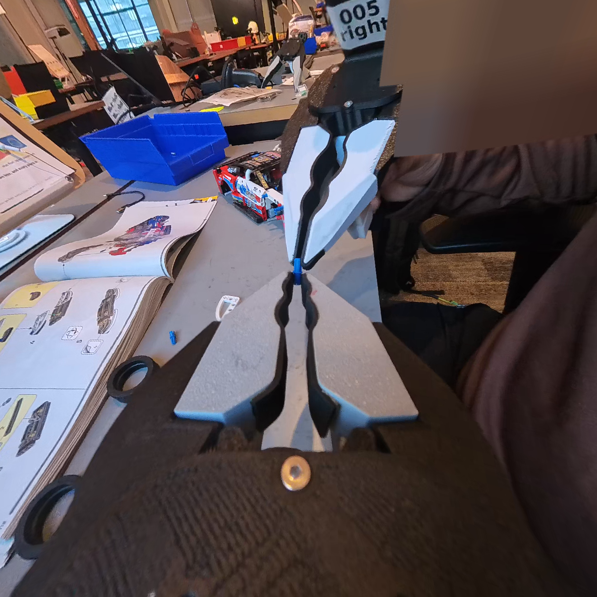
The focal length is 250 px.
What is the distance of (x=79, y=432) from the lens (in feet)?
0.684

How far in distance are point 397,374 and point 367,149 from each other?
0.440ft

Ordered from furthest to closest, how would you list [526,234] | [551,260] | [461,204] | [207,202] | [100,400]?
[207,202]
[551,260]
[526,234]
[461,204]
[100,400]

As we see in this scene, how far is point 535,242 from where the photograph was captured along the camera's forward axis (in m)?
0.303

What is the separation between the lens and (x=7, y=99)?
1463 millimetres

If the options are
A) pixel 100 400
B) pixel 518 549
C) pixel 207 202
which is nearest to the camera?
pixel 518 549

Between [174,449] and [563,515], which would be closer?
[174,449]

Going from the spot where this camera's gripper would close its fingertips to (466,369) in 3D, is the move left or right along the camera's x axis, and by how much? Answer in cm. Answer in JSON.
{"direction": "right", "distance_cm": 18.8}

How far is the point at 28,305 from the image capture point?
299 millimetres

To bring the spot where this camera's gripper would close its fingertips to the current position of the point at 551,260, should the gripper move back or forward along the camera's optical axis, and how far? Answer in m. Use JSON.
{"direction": "forward", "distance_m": 0.195}

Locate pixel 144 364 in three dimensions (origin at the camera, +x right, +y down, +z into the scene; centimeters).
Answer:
(-15.4, 6.6, 25.0)

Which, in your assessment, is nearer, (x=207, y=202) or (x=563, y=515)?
(x=563, y=515)

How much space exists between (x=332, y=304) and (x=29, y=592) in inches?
3.81

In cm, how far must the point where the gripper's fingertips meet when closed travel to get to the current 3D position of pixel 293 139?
10.0

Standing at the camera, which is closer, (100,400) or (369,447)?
(369,447)

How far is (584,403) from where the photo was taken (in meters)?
0.149

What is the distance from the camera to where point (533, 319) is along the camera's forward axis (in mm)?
206

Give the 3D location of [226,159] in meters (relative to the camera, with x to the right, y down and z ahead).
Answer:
(-0.197, -0.379, 0.681)

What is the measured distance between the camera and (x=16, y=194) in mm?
416

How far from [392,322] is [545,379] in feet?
0.623

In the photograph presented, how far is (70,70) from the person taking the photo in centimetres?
488.7

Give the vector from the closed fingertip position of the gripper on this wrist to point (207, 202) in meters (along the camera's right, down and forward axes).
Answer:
(-0.184, -0.180, 0.356)

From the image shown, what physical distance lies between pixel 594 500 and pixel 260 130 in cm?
90.6

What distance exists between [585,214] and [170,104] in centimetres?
113.3

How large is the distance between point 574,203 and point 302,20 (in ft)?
10.144

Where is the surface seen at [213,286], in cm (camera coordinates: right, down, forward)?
(-11.0, -1.5, 32.5)

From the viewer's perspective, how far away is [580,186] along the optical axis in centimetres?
25.5
